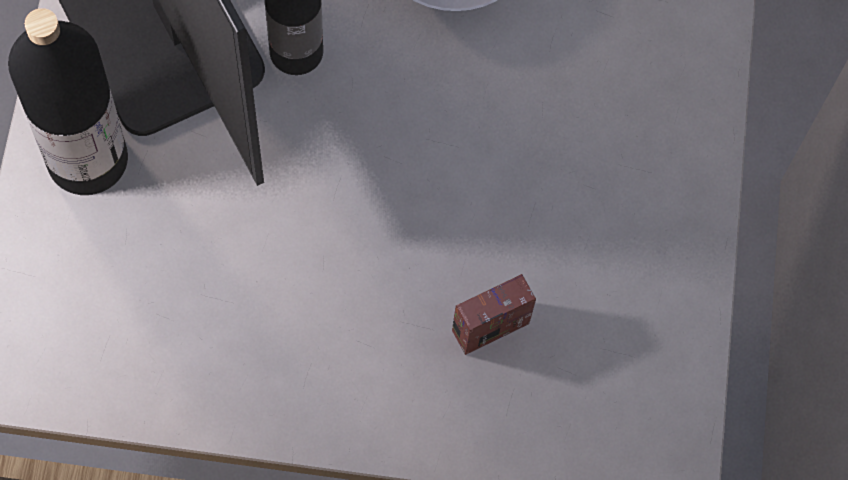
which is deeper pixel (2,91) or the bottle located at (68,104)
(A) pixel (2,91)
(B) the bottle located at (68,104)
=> A
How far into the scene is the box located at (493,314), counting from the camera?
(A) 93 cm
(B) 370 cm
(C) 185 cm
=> C
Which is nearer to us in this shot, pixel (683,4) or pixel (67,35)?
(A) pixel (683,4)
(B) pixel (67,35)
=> B
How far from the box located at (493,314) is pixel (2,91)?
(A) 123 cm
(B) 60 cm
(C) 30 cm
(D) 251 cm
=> A
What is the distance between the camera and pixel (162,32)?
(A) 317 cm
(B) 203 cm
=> B
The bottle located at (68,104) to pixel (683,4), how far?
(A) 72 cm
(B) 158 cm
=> A
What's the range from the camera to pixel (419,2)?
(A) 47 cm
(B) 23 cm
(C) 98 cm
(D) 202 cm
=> D
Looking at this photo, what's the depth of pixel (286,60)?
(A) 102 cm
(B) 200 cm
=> B
